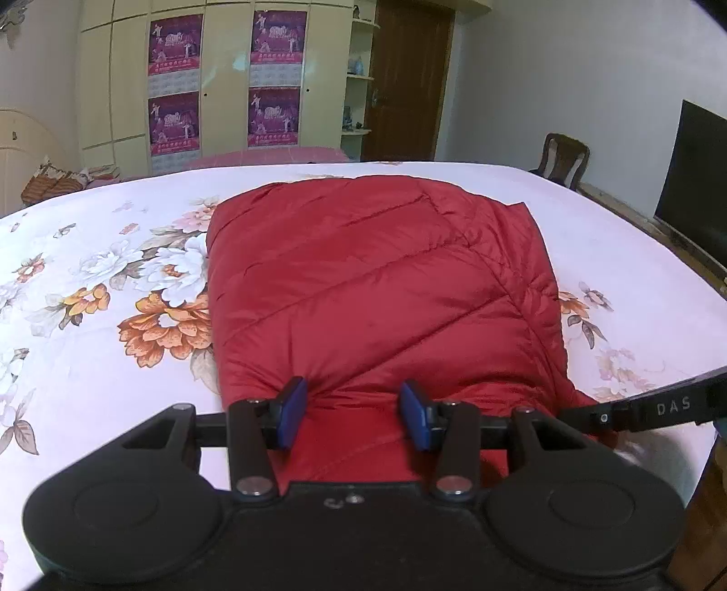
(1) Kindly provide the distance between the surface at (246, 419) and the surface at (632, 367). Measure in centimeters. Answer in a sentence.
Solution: The distance from the surface at (246, 419) to the surface at (632, 367) is 34.0 centimeters.
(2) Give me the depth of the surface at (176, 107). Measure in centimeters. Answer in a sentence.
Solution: From the viewpoint of this photo, the surface at (176, 107) is 178.6 centimeters away.
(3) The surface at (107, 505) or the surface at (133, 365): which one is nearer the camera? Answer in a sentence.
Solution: Of the surface at (107, 505) and the surface at (133, 365), the shallower in depth is the surface at (107, 505).
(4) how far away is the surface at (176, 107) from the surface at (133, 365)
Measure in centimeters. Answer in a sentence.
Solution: The distance of the surface at (133, 365) from the surface at (176, 107) is about 239.4 centimeters.
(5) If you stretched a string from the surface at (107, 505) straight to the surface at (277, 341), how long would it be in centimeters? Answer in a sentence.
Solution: A string stretched from the surface at (107, 505) to the surface at (277, 341) would measure 11.8 centimeters.
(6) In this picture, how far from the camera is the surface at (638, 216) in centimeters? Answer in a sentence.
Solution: The distance between the lens and the surface at (638, 216) is 138.1 centimeters.
